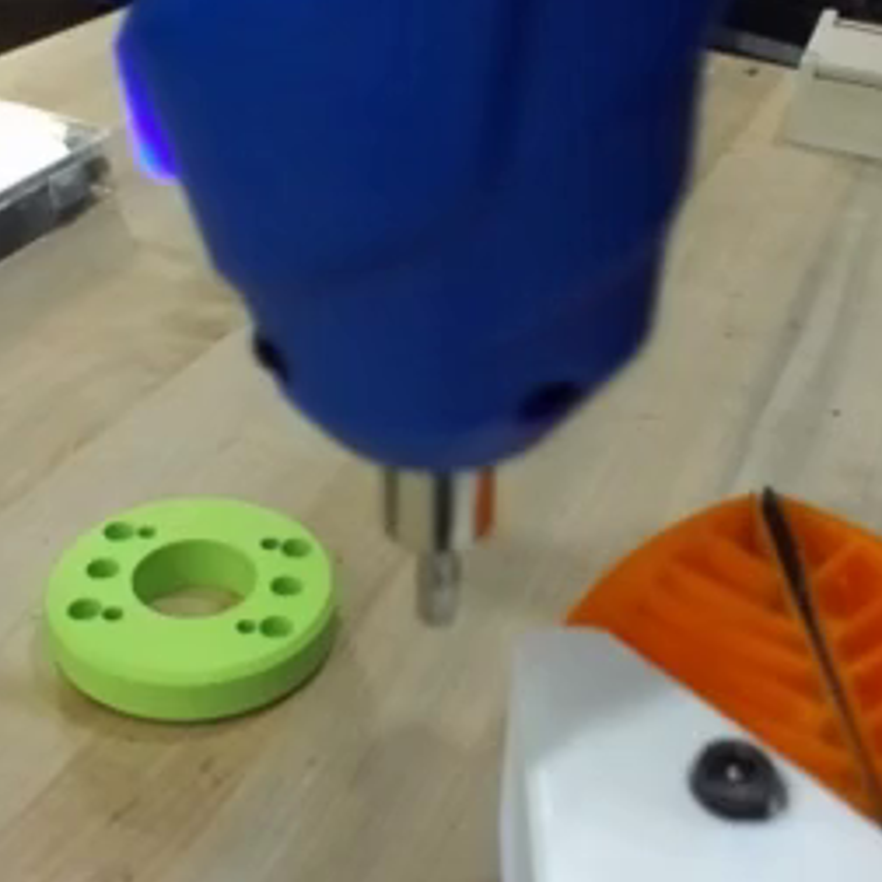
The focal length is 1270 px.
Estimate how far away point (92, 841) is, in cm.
33.2
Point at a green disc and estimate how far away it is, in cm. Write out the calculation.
Position in the image: (176, 659)
Opposite edges: (47, 609), (334, 609)
Span in the image = 334 - 47 = 287 px
Physical span ≈ 8.3 cm
Distance from the camera = focal length · physical span / span in the image = 1270 · 8.3 / 287 = 36.7 cm
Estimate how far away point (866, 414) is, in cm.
54.2
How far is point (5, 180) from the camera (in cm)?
59.2
